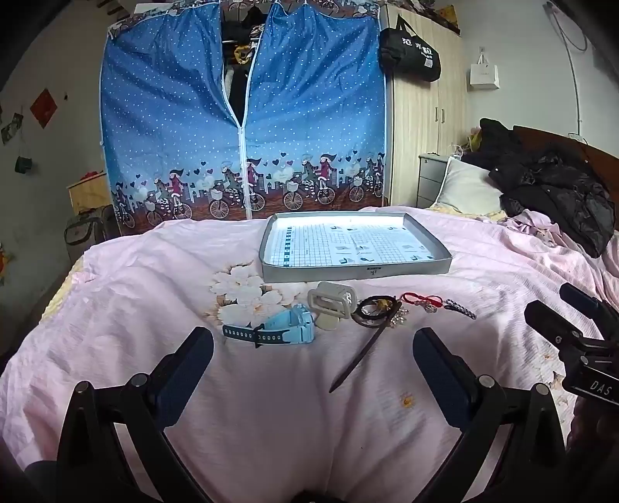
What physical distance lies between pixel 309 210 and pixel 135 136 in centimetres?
100.2

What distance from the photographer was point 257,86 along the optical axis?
2.886 feet

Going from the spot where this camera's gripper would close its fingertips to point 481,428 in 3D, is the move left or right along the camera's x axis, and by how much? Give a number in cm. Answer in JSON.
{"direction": "right", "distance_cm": 4.7}

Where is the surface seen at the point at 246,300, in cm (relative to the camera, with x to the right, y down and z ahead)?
(-9.5, 5.9, 34.1)

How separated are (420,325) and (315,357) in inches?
6.04

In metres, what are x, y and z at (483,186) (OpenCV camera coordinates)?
(0.750, -0.323, 0.793)

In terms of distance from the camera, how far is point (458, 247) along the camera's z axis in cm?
46.3

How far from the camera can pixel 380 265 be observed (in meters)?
0.38

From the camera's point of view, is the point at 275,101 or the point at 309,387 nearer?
the point at 309,387

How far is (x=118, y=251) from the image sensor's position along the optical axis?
0.45 meters

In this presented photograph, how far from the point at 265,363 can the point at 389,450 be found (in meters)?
0.15

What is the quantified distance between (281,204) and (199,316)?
36.86 inches

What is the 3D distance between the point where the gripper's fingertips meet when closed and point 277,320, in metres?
0.16

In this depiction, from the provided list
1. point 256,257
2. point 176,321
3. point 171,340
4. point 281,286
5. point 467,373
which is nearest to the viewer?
point 467,373

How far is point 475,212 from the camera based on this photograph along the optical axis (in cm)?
78.1

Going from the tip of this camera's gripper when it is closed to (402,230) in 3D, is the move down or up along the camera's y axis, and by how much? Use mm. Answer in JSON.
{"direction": "up", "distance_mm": 112}

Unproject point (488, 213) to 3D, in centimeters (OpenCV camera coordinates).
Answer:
(71.4, -19.0, 74.5)

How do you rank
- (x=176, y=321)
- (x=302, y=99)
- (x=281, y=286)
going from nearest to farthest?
(x=176, y=321)
(x=281, y=286)
(x=302, y=99)

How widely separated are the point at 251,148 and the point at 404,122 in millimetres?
903

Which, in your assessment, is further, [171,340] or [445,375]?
[171,340]

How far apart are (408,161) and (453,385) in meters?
1.49

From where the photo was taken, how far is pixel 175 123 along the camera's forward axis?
0.84 m

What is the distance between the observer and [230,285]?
37.0 centimetres

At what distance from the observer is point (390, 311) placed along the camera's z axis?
0.30 meters

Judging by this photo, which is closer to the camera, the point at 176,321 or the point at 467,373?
the point at 467,373

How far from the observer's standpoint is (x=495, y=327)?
0.842 ft

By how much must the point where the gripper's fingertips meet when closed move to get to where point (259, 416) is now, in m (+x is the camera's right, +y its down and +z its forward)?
(-0.046, 0.104, 0.044)
